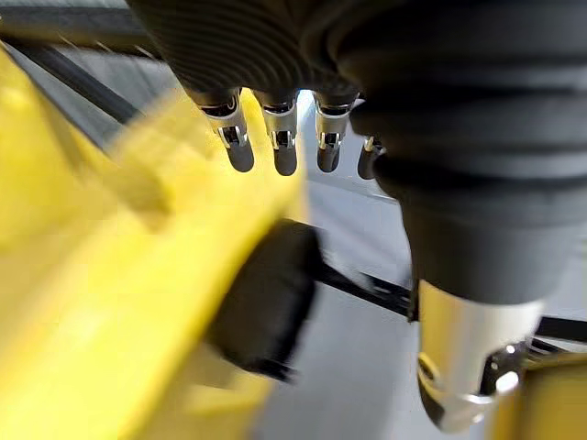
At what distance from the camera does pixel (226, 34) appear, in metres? 0.070 metres from the camera.
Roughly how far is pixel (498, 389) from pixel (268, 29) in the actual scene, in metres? About 0.101 metres, straight-line.
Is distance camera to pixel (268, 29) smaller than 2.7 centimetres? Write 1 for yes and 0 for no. 0
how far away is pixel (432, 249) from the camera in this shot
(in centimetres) 6.1 centimetres, roughly.
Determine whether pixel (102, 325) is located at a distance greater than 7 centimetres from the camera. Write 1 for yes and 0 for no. 1
